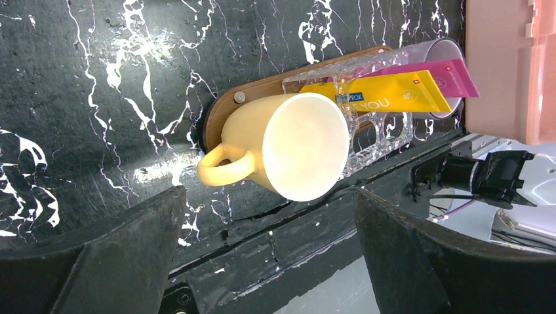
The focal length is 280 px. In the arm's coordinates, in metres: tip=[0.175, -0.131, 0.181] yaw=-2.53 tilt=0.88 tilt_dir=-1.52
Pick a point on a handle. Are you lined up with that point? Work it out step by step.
Handle: pixel (215, 174)
Going straight down, the gripper lands at: (231, 176)
Error right in the image ≈ -0.009 m
Error up in the image ≈ 0.000 m
Image right, in the arm's axes = (cos(yaw), sin(yaw)) = (cos(-2.53), sin(-2.53)) = (-0.819, -0.574)
Image up, in the arm's axes = (-sin(yaw), cos(yaw)) = (0.574, -0.819)
Move = error right × image right + error up × image up = -0.009 × (-0.819, -0.574) + 0.000 × (0.574, -0.819) = (0.007, 0.005) m
Goal = tip + move = (0.175, -0.131) + (0.007, 0.005) = (0.182, -0.126) m
Length of the move = √(0.007² + 0.005²) = 0.009 m
Lined up (within 0.02 m)? 0.009 < 0.02, so yes
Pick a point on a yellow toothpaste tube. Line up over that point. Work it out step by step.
Yellow toothpaste tube: pixel (402, 91)
Going straight down, the gripper lands at: (231, 176)
Error right in the image ≈ 0.123 m
Error up in the image ≈ 0.058 m
Image right, in the arm's axes = (cos(yaw), sin(yaw)) = (cos(-2.53), sin(-2.53)) = (-0.819, -0.574)
Image up, in the arm's axes = (-sin(yaw), cos(yaw)) = (0.574, -0.819)
Move = error right × image right + error up × image up = 0.123 × (-0.819, -0.574) + 0.058 × (0.574, -0.819) = (-0.067, -0.118) m
Goal = tip + move = (0.175, -0.131) + (-0.067, -0.118) = (0.108, -0.249) m
Length of the move = √((-0.067)² + (-0.118)²) = 0.136 m
Lined up to begin with (within 0.02 m)? 0.136 ≥ 0.02, so no
